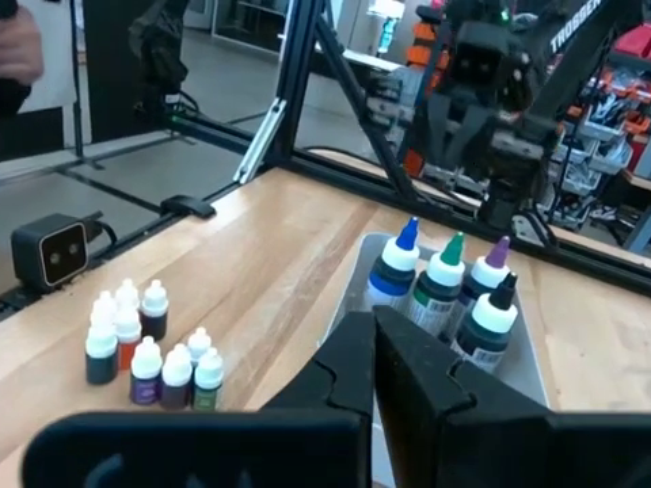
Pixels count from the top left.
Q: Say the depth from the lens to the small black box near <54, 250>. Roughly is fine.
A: That's 34 centimetres.
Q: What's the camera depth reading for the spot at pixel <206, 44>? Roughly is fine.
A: Estimated at 525 centimetres.
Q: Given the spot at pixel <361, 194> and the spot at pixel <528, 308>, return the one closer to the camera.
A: Closer: the spot at pixel <528, 308>
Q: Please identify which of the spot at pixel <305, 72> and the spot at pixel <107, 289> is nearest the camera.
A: The spot at pixel <107, 289> is nearer.
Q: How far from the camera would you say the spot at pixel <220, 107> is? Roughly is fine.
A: It's 340 centimetres away.
